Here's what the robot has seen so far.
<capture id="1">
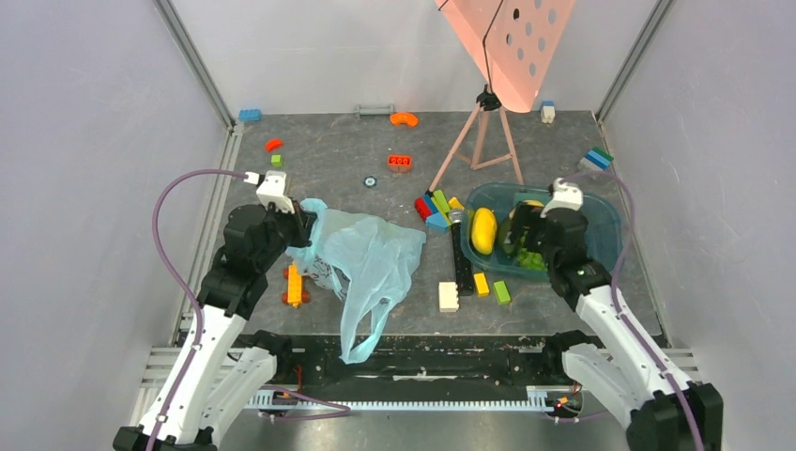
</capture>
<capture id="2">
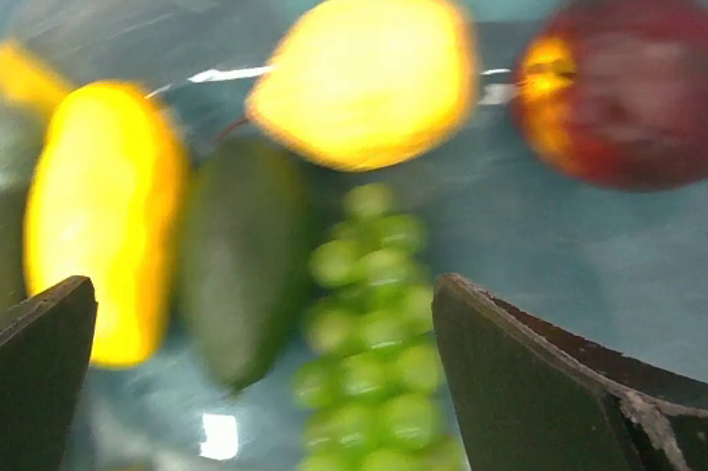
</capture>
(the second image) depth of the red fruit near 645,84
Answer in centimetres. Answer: Roughly 18.4 centimetres.
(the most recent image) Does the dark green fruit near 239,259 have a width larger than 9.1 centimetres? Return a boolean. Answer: False
